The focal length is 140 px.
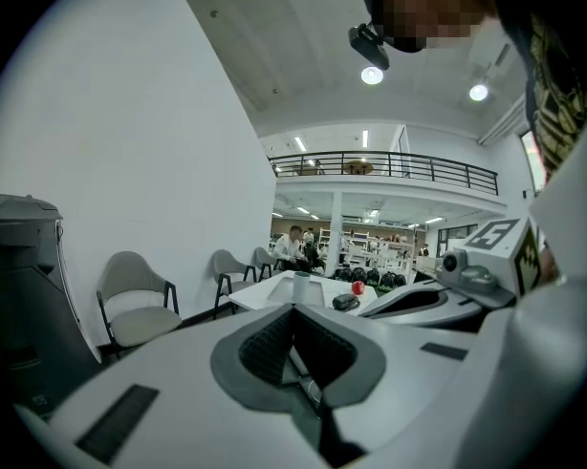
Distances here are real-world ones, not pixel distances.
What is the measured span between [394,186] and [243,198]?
3.532 meters

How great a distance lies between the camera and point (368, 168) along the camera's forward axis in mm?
3739

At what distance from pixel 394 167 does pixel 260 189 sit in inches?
150.97

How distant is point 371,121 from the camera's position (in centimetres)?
349.3

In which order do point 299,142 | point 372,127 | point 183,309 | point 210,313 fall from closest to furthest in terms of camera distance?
1. point 183,309
2. point 210,313
3. point 372,127
4. point 299,142

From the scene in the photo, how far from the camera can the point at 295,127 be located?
4466 mm

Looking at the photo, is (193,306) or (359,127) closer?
(193,306)

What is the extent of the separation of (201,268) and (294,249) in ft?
5.346

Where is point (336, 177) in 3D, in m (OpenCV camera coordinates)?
(1.130, -1.518, 3.596)

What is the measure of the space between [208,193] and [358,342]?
5.127 feet

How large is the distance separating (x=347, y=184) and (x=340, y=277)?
2.355m

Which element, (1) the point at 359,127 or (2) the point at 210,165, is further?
(1) the point at 359,127

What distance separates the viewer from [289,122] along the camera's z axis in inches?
175.15

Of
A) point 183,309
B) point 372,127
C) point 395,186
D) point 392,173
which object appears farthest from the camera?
point 372,127

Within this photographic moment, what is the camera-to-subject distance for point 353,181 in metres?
3.439

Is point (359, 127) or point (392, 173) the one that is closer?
point (392, 173)

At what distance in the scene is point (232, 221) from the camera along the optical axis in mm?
1635

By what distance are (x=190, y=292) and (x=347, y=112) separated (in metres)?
5.748

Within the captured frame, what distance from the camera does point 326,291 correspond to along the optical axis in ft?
2.673

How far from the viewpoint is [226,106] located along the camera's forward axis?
119.6 centimetres

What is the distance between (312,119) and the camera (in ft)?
13.535

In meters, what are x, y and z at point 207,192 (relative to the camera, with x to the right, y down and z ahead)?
(-0.840, -0.415, 1.261)

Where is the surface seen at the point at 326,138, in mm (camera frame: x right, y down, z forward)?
(1480, -4276, 5615)
